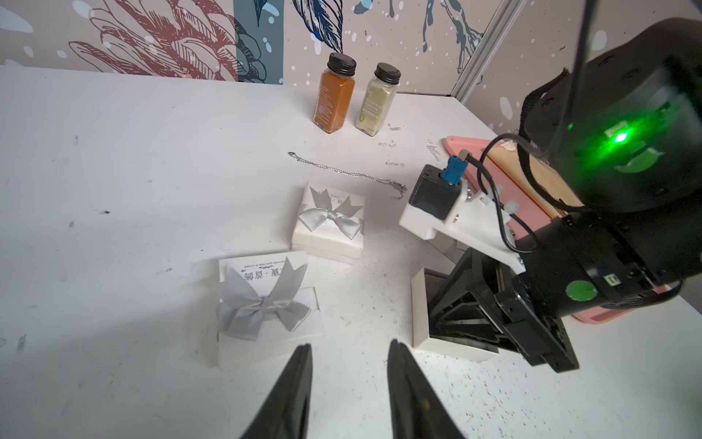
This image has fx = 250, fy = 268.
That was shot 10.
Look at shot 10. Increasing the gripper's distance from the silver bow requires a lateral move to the right.
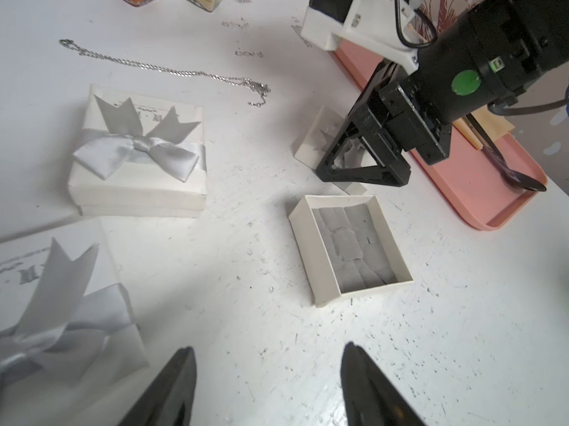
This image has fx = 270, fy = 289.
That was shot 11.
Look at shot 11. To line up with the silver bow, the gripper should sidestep left.
